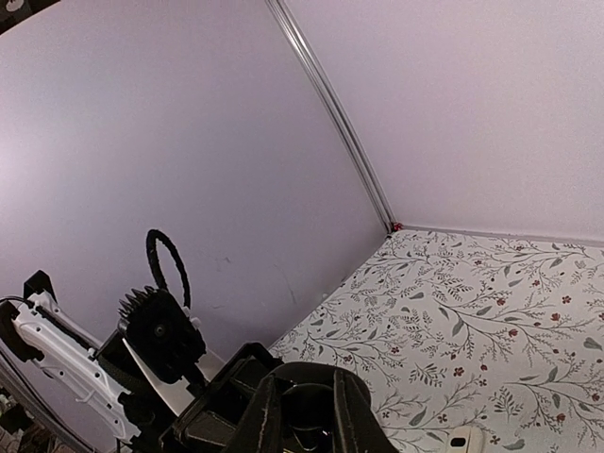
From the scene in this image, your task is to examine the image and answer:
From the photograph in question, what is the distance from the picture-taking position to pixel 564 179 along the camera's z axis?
0.442m

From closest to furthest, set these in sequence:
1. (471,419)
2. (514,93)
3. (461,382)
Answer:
(471,419), (461,382), (514,93)

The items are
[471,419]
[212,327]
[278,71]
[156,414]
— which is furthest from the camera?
[278,71]

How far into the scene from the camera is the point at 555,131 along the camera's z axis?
41.4 cm

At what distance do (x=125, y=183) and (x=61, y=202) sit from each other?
0.476 feet

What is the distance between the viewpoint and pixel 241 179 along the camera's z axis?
71.5 cm

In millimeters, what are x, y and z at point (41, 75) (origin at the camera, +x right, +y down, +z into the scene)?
(-548, -314, 469)

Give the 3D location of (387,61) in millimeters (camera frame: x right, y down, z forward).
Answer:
(180, -348, 614)

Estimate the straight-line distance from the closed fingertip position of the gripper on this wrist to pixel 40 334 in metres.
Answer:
0.368

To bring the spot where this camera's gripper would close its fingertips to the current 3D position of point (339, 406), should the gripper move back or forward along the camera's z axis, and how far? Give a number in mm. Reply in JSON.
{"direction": "back", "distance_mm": 22}

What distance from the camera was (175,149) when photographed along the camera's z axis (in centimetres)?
63.6

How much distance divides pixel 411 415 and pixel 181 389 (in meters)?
0.349

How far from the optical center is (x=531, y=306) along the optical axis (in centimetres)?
41.8

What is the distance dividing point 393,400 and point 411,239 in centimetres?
45.3

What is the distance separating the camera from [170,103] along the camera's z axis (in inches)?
24.48

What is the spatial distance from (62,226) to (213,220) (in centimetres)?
33.2

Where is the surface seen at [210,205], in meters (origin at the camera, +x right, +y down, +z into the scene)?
(-0.201, -0.042, 0.683)

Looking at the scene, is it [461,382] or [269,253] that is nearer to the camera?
[461,382]

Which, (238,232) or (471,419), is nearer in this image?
(471,419)

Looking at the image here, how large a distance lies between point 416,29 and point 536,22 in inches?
9.28

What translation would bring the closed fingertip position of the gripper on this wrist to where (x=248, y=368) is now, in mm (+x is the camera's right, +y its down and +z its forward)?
(-35, 38, 92)

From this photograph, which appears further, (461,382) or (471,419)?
(461,382)

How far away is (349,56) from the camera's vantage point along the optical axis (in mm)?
680

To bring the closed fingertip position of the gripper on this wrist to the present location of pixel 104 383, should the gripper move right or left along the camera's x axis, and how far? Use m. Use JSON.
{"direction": "left", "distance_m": 0.215}

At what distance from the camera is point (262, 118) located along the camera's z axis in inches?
28.82

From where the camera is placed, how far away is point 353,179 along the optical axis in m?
0.874

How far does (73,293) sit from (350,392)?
0.676 metres
